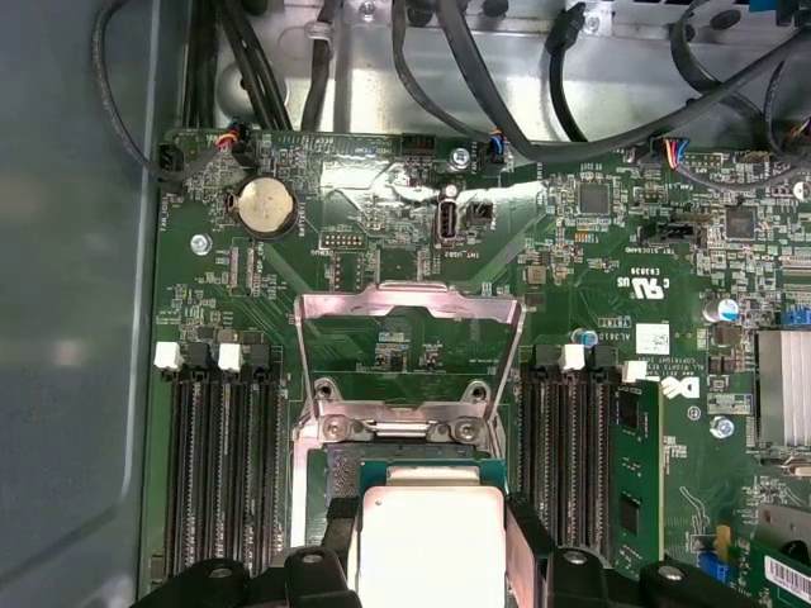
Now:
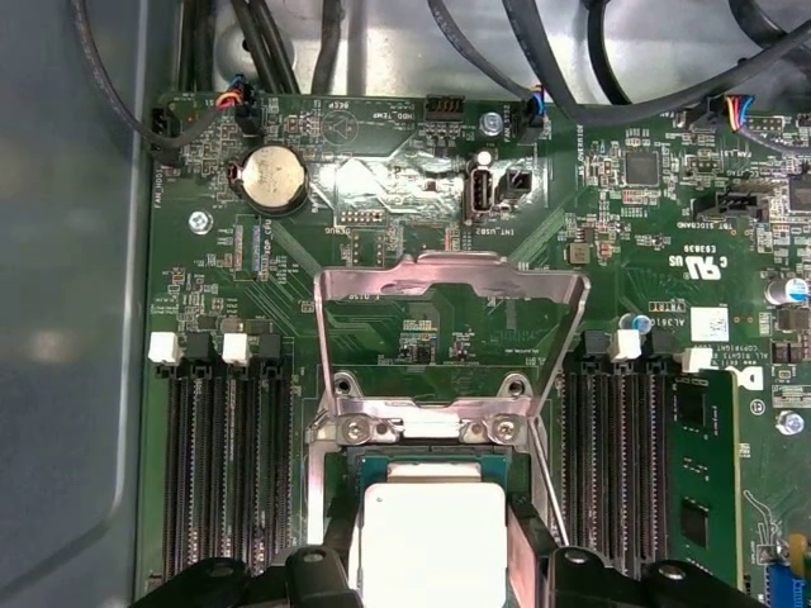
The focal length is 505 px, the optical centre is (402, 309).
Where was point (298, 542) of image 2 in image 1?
[283, 528]
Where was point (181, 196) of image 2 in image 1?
[184, 221]
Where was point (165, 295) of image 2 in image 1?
[169, 308]
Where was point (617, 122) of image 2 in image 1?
[570, 158]
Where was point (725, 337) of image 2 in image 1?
[666, 351]
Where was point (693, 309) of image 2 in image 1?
[638, 325]
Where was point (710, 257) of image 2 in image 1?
[654, 279]
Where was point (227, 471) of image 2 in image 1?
[221, 464]
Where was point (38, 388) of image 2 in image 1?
[62, 390]
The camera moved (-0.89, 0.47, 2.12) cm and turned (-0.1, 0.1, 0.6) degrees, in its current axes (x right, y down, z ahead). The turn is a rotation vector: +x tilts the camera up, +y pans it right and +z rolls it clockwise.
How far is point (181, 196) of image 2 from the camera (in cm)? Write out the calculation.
In image 1: (184, 221)
Lens distortion: small
Without the rotation = (184, 221) rotated by (0.1, -0.1, -0.6) degrees = (182, 222)
Disparity in y = 222 − 196 = 26 px
Pixels from centre = 222 − 309 = -87 px
Depth = (focal length × move down − pixels from centre × move ahead) ÷ disparity = (505 × 0.47 − (-87) × 2.12) ÷ 26 = (237.35 − (-184.44)) ÷ 26 = 421.79 ÷ 26 = 16.2 cm
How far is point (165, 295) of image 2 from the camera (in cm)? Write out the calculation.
In image 1: (169, 308)
Lens distortion: small
Without the rotation = (169, 308) rotated by (0.1, -0.1, -0.6) degrees = (168, 310)
Disparity in y = 310 − 295 = 15 px
Pixels from centre = 310 − 309 = 1 px
Depth = (focal length × move down − pixels from centre × move ahead) ÷ disparity = (505 × 0.47 − 1 × 2.12) ÷ 15 = (237.35 − 2.12) ÷ 15 = 235.23 ÷ 15 = 15.7 cm
